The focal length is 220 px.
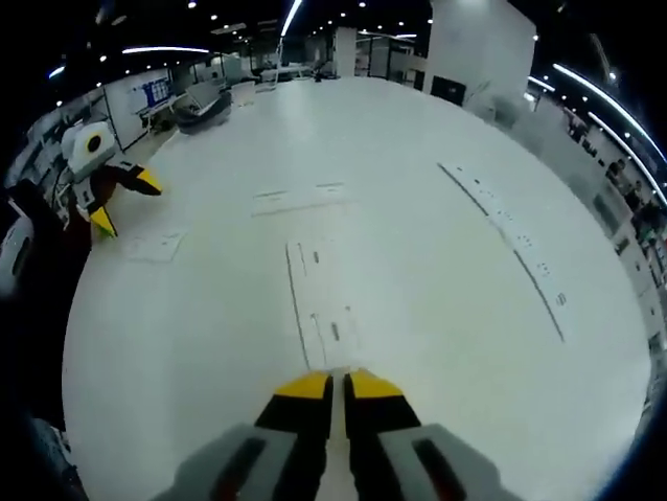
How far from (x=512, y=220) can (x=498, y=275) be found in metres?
0.120

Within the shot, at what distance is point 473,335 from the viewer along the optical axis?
0.135 meters

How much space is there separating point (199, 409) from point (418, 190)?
0.993 ft

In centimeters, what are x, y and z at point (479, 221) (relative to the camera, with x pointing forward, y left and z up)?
(21.8, -17.2, 3.8)

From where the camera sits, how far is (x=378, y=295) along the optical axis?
6.25 inches

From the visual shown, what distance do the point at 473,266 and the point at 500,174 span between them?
28.2 cm

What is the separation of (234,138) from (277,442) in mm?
482

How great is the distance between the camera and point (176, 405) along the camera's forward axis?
0.096m

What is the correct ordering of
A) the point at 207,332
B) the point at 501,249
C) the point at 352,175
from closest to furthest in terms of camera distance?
1. the point at 207,332
2. the point at 501,249
3. the point at 352,175

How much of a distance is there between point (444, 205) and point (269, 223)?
19.6 cm

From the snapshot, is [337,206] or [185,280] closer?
[185,280]

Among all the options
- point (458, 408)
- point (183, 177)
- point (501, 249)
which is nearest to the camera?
point (458, 408)

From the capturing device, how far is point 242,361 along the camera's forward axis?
4.92 inches

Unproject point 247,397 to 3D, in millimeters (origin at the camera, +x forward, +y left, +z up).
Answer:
(109, 56, -92)

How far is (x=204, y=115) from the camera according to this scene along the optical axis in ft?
1.369

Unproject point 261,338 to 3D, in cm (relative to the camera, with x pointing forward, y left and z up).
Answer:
(13.7, 4.9, -5.9)

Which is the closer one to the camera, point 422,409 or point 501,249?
point 422,409

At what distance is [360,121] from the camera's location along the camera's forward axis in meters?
0.420

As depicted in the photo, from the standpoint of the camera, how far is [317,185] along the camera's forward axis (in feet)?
0.815

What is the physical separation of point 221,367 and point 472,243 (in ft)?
0.814

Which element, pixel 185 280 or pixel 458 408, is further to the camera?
pixel 185 280

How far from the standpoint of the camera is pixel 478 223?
0.216 metres

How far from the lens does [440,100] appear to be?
31.72 inches
